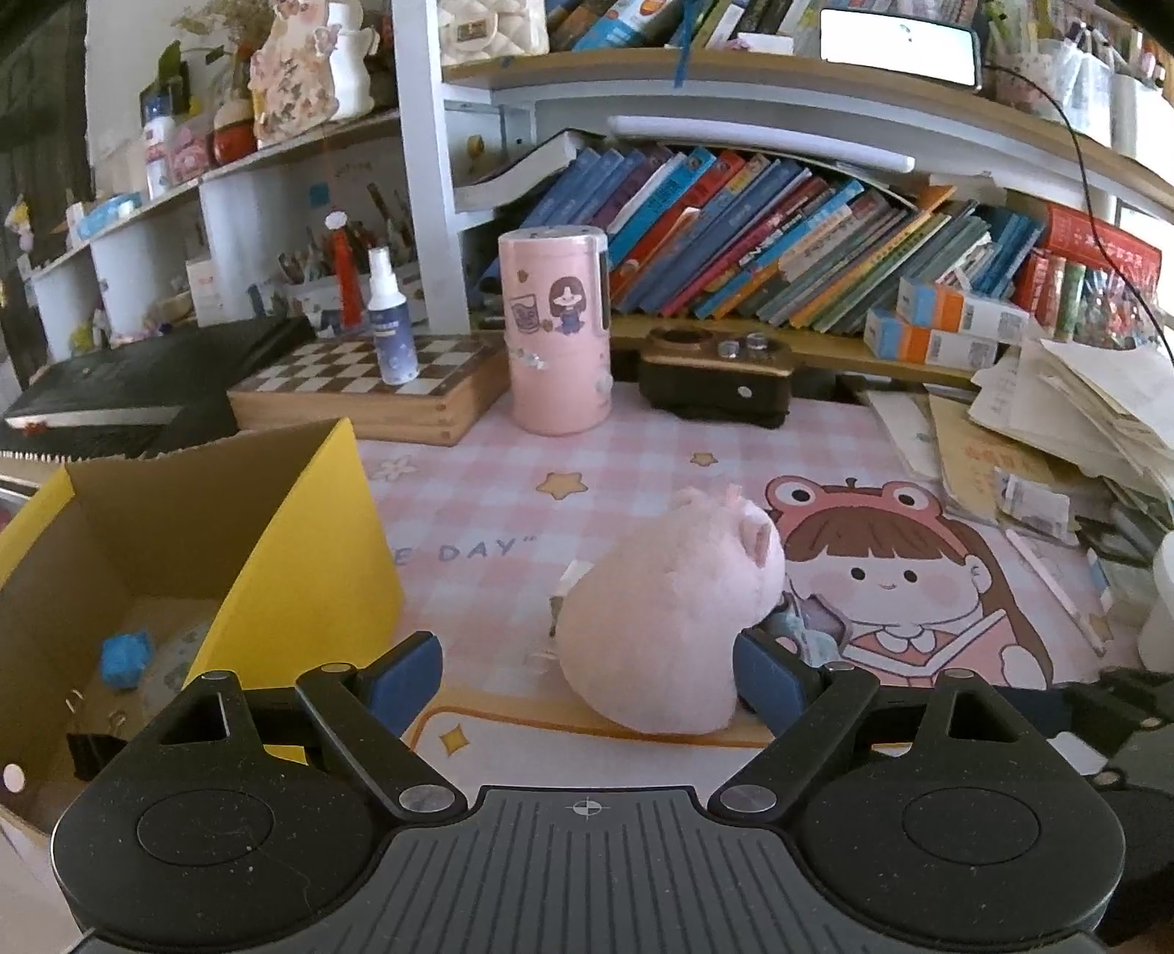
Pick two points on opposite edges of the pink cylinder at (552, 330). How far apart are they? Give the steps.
True size ~ 8.4 cm
Opposite edges: (504, 334), (610, 327)
Apparent size = sqrt((610 - 504)**2 + (334 - 327)**2) = 106 px
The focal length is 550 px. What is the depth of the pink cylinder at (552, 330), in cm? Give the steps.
Distance from the camera = focal length * true size / apparent size = 550 * 8.4 / 106 = 43.6 cm
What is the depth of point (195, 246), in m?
0.836
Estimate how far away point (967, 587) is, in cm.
28.6
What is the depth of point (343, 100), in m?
0.396
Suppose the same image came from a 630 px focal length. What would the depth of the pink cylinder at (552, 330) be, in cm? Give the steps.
Distance from the camera = focal length * true size / apparent size = 630 * 8.4 / 106 = 49.9 cm
